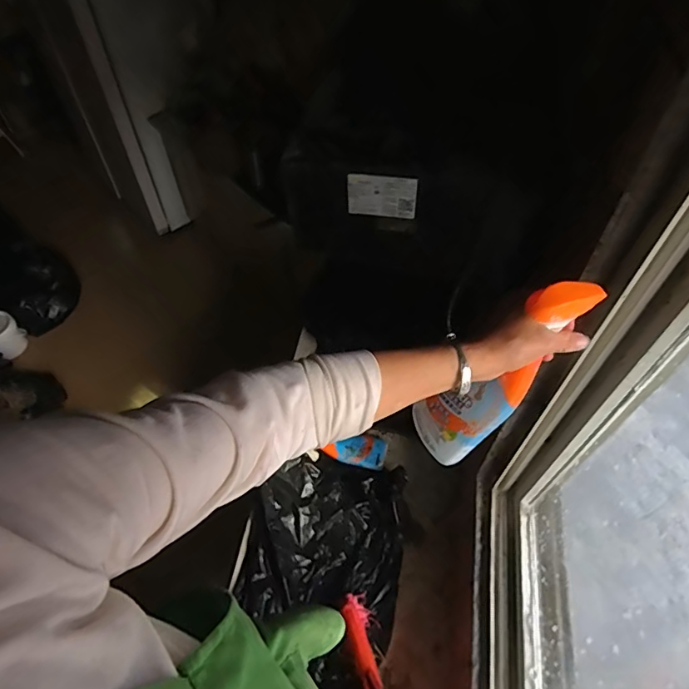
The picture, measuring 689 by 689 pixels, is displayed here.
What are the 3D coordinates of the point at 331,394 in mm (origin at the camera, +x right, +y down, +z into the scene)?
(-10, 39, 389)

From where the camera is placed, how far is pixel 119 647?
0.630 ft

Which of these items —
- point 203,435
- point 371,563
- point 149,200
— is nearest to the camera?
point 203,435

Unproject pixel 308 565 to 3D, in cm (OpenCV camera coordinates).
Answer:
(-9.2, 56.3, 125.2)

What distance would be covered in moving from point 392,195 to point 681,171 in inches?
16.05

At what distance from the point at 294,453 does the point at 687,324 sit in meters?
0.465

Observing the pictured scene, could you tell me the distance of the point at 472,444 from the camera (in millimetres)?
566

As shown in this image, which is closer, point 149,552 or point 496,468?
point 149,552

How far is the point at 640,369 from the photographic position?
24.89 inches

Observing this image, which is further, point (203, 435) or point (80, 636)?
point (203, 435)

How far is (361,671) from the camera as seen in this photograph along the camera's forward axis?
3.329ft

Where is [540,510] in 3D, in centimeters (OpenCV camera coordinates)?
(40.6, 34.4, 101.8)

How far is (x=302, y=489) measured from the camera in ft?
4.331

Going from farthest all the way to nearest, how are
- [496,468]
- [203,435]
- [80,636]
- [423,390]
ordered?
[496,468], [423,390], [203,435], [80,636]

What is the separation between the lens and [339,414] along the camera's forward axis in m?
0.395

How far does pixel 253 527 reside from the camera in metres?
1.269

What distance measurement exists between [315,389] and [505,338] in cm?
18.6

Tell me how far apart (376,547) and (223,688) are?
1111 mm

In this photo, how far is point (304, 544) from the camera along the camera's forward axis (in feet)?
4.180

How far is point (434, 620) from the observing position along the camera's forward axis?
1.222 metres

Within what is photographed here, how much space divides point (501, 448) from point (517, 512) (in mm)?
167

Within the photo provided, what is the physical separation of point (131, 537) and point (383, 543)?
113.7 cm

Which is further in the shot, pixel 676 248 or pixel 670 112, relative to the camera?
pixel 676 248
